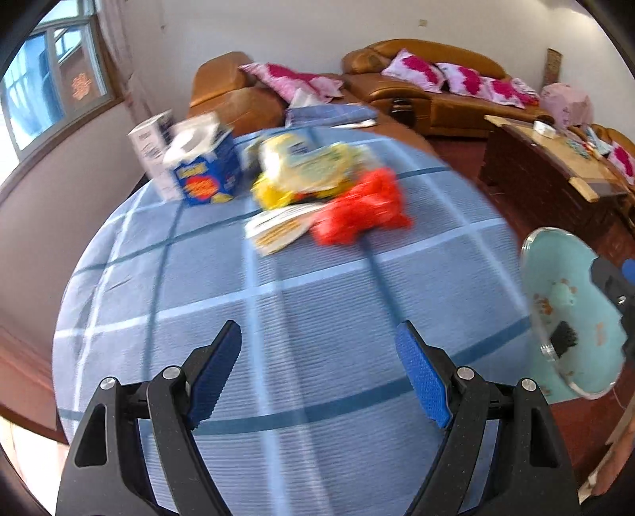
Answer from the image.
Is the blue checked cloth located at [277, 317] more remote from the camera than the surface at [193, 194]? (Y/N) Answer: N
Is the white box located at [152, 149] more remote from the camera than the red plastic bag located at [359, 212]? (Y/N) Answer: Y
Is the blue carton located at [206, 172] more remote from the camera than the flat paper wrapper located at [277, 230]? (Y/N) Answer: Y
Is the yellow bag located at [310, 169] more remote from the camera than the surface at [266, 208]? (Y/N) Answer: N
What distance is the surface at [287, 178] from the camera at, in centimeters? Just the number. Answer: 22.0
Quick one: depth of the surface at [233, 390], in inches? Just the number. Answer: 5.7
